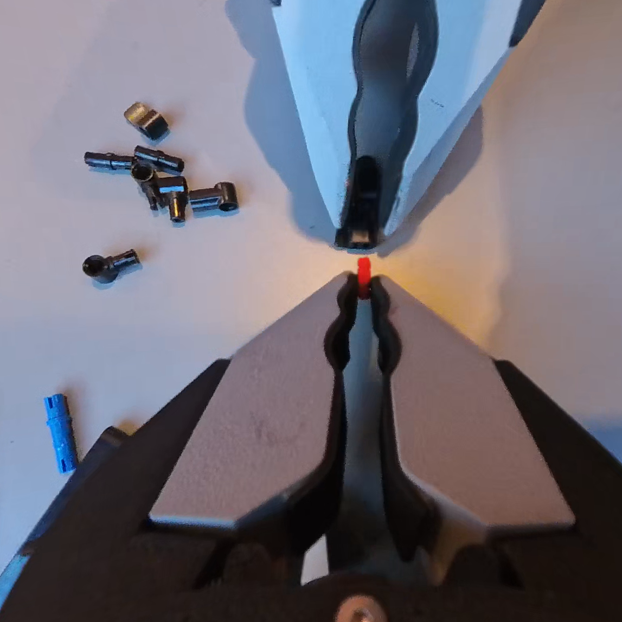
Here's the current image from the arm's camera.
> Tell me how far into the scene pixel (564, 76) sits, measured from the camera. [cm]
17.9
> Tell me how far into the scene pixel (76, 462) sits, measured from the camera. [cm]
14.4
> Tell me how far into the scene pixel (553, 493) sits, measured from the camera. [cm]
6.3
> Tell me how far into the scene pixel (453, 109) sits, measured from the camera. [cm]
12.4
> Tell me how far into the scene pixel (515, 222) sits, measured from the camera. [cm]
16.4
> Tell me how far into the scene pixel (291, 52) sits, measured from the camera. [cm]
12.3
